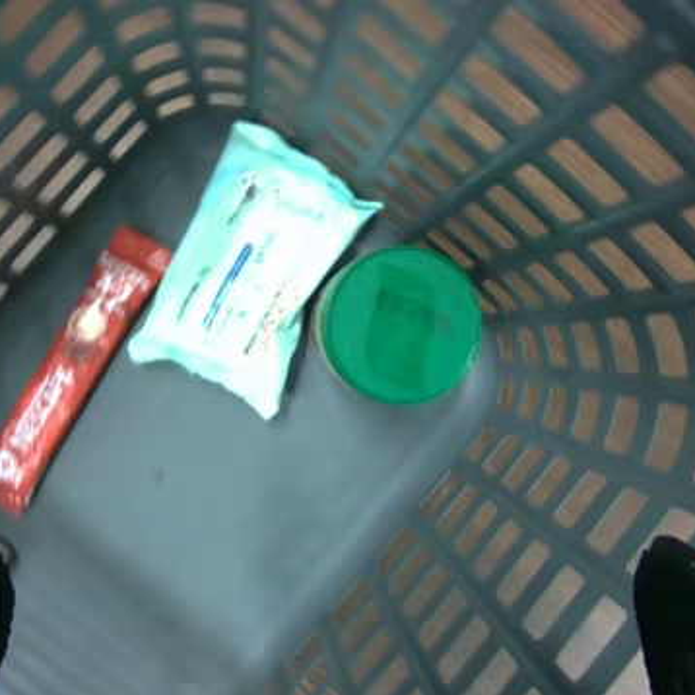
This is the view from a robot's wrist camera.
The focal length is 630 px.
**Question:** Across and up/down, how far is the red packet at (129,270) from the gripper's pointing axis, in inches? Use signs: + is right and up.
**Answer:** (-4.0, -1.3)

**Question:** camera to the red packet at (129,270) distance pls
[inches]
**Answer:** 12.7

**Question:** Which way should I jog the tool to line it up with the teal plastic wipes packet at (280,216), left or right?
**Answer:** left

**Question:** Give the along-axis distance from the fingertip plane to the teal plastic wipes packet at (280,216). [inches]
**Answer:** 9.2

